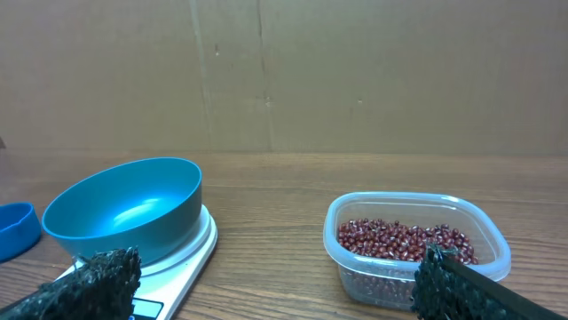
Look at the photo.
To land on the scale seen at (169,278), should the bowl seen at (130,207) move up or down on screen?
Down.
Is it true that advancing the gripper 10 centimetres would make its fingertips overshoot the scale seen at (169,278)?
No.
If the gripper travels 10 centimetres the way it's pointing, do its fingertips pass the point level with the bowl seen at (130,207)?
No.
